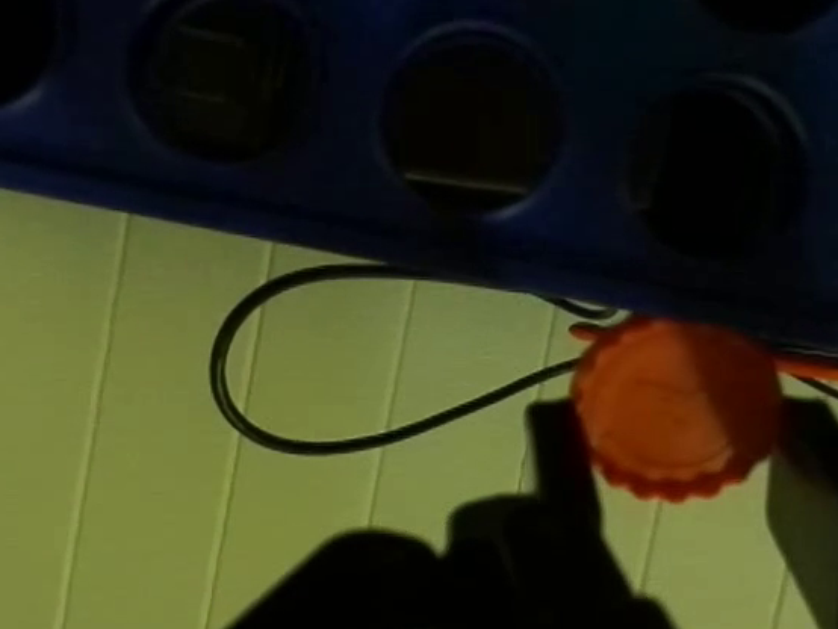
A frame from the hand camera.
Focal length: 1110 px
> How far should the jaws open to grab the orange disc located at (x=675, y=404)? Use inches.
About 1.1 inches.
